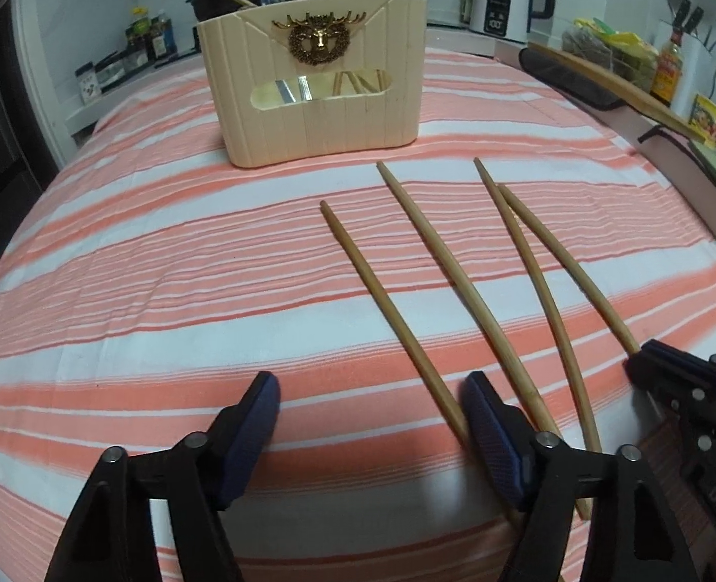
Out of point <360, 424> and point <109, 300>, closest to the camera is point <360, 424>.
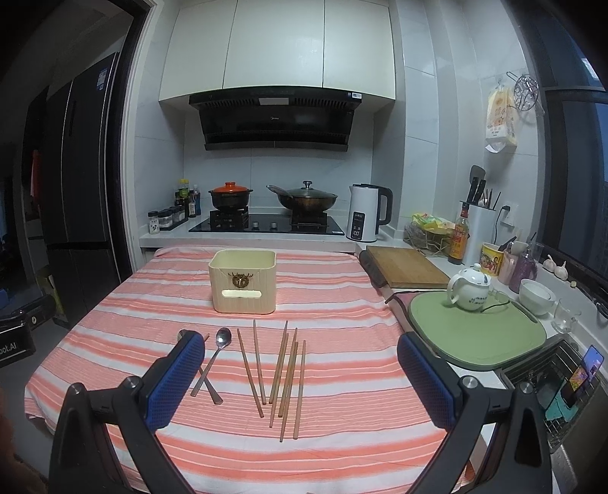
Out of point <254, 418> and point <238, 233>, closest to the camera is point <254, 418>.
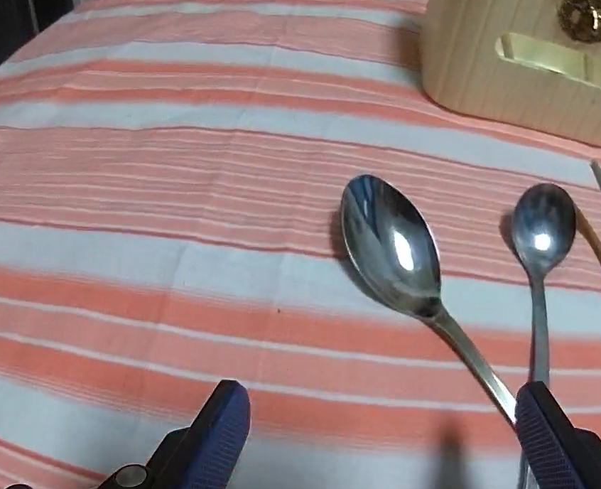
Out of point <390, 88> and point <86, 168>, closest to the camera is point <86, 168>.
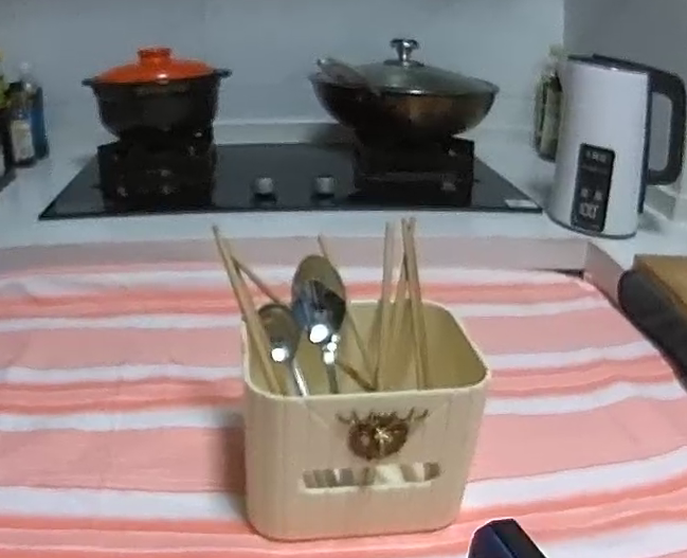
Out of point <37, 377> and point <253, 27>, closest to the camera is point <37, 377>.
